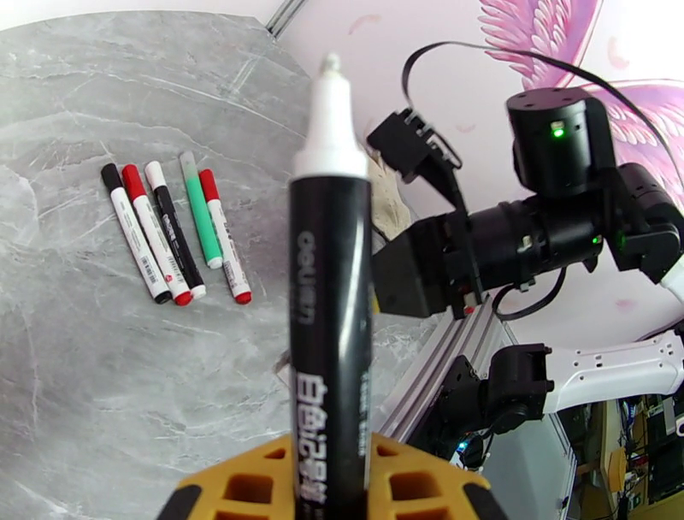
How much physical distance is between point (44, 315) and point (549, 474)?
84.4cm

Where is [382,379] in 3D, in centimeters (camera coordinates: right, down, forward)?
(5.5, 12.2, 38.8)

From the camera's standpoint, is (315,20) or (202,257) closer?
(202,257)

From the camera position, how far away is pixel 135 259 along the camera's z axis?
26.6 cm

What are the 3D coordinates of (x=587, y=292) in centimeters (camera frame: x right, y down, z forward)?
(48.2, 4.2, 54.8)

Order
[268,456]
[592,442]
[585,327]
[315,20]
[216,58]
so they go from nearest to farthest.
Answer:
[268,456] → [216,58] → [585,327] → [315,20] → [592,442]

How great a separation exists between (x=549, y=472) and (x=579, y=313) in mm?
337

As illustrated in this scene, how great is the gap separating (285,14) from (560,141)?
710mm

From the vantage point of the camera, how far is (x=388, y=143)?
237mm

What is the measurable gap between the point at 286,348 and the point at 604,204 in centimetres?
29.6

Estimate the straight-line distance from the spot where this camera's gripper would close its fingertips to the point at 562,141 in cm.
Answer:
19.8

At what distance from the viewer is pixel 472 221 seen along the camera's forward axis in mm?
232

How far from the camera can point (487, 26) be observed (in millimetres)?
468

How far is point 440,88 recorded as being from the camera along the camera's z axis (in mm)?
563

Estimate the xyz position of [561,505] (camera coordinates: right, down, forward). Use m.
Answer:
(0.509, 0.525, 0.527)

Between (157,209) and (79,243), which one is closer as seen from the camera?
(79,243)

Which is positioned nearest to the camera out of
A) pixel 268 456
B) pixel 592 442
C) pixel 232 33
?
pixel 268 456

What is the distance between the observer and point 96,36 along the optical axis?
0.329 m

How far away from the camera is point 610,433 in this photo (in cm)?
113.4

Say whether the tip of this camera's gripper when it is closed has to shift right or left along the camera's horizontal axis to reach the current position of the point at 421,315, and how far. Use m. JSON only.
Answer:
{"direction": "right", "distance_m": 0.056}

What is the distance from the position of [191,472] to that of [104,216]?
226 mm

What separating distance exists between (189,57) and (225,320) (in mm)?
400

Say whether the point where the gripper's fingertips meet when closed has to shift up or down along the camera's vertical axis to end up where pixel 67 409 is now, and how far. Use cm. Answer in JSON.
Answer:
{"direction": "down", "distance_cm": 5.1}

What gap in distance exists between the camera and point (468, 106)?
553 millimetres

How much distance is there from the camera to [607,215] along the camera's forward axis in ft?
0.619

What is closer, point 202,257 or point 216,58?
point 202,257

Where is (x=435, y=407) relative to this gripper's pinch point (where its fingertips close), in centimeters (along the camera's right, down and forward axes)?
(12.4, 12.2, 32.0)
